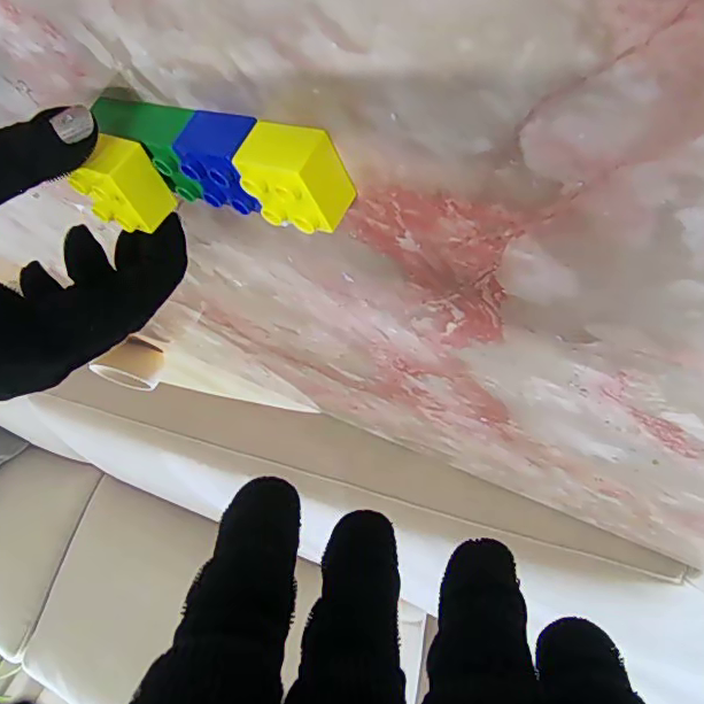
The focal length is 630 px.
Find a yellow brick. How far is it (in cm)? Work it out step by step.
Position in the image: (294, 177)
Edge pixels: (236, 169), (353, 186)
Size in the image = sqrt((353 - 236)^2 + (186 - 169)^2) = 118 px
True size ≈ 4.3 cm
Distance = focal length * true size / size in the image = 630 * 4.3 / 118 = 23.0 cm
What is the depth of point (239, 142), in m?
0.224
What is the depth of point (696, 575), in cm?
47.4
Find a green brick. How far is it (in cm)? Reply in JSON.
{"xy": [146, 123], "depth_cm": 25.1}
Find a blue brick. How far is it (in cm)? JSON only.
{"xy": [213, 134], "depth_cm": 23.1}
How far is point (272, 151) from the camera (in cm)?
21.7
